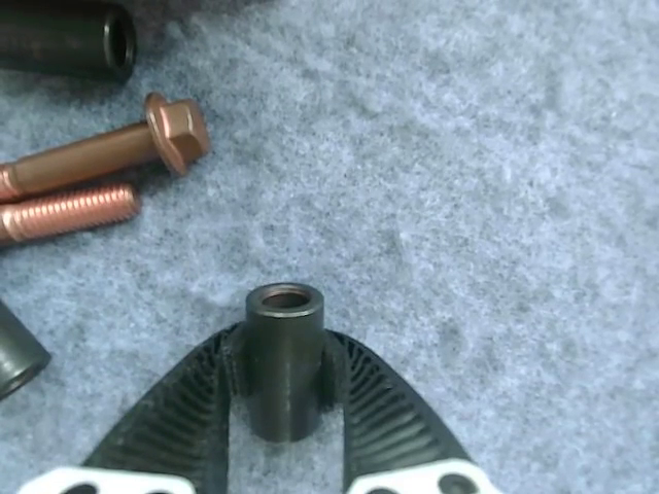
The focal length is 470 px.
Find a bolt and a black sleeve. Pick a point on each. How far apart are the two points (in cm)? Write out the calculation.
Bolt: pixel (103, 154), depth ≈ 11.7 cm
Black sleeve: pixel (282, 360), depth ≈ 10.5 cm
Offset across the image ≈ 6.6 cm
Depth offset = 11.7 - 10.5 = 1.2 cm
Straight-line distance = √(offset across the image² + depth offset²) = √(6.6² + 1.2²) = 6.7 cm
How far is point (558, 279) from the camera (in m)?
0.134
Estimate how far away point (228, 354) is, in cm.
10.6
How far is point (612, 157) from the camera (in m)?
0.136
